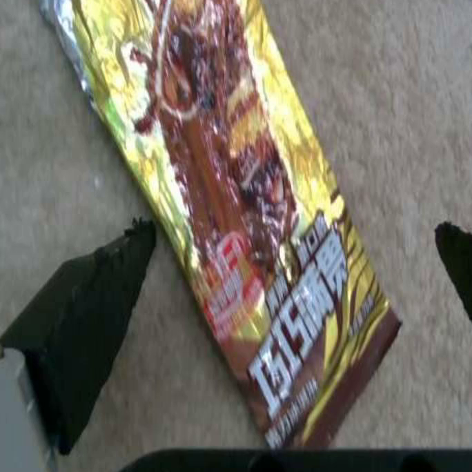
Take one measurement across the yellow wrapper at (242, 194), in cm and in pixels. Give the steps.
True span: about 6.9 cm
Opposite edges: (164, 228), (326, 159)
Span in the image = sqrt((326 - 164)^2 + (228 - 159)^2) = 176 px
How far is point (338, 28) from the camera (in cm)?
17.1
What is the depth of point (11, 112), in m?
0.097
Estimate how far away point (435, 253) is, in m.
0.181
